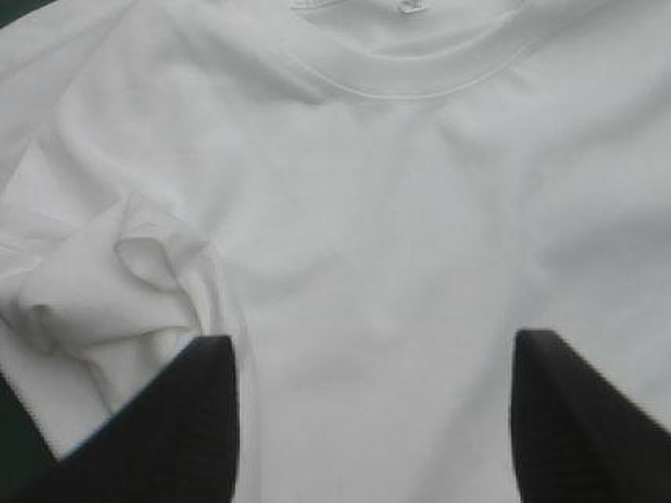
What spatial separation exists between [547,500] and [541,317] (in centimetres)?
27.1

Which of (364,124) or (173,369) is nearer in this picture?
(173,369)

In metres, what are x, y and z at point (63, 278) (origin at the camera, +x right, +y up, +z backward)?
(-0.108, -0.010, -0.318)

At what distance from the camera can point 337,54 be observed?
1.210 feet

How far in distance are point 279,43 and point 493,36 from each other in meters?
0.108

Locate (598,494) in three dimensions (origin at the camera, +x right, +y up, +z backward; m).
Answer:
(0.027, -0.025, -0.083)

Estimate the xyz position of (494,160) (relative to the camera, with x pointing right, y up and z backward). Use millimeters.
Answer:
(78, 44, -372)

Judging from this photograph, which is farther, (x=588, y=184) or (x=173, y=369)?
(x=588, y=184)

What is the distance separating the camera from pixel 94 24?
0.359 meters

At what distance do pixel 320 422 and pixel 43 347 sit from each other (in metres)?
0.120

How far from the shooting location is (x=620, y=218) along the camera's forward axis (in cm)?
37.6

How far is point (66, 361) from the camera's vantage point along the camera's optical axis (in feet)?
1.107

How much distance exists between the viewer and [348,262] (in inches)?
14.09

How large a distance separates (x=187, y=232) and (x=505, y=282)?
149 millimetres

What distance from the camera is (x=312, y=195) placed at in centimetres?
36.0

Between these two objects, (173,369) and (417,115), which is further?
(417,115)

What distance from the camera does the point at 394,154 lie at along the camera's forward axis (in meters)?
0.367

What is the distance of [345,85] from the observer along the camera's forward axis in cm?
36.7

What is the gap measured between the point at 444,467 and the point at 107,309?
0.526ft

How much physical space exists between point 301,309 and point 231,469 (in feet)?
0.771

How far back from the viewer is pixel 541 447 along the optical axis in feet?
0.341
